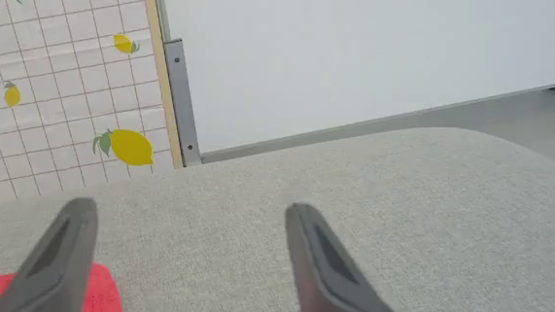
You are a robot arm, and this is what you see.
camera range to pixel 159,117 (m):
0.95
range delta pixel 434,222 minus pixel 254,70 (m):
-0.78
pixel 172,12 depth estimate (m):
1.03
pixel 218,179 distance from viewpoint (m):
0.45
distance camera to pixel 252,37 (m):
1.11
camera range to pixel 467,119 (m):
1.41
